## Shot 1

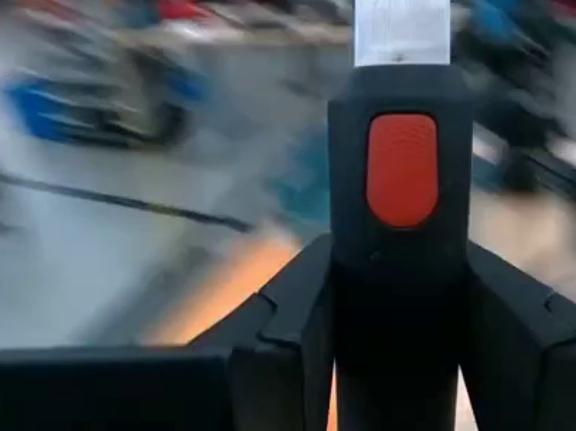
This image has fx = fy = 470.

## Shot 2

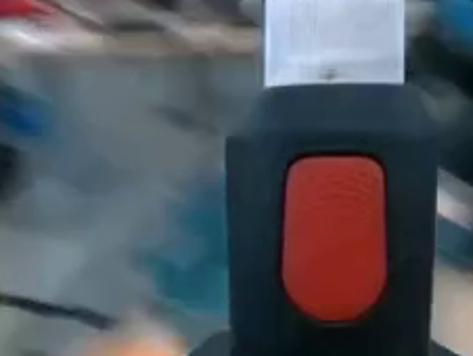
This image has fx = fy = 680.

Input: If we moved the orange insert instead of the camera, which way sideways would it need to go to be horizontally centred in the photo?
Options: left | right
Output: left
